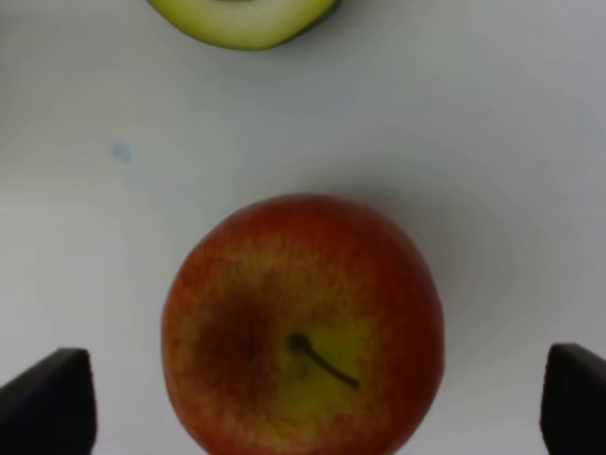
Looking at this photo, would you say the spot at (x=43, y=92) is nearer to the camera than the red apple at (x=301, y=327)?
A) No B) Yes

A

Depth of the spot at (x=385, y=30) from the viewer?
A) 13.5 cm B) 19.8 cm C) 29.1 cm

B

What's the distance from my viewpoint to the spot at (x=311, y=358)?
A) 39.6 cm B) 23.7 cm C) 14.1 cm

C

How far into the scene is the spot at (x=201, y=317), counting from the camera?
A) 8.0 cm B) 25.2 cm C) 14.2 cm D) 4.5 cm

C

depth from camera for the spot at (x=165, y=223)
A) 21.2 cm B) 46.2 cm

A

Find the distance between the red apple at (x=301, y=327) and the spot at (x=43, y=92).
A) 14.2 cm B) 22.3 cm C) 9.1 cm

A

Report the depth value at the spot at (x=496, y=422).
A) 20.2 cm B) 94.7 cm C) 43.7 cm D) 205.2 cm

A

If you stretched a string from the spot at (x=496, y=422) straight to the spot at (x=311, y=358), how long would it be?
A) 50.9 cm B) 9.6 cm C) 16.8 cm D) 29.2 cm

B

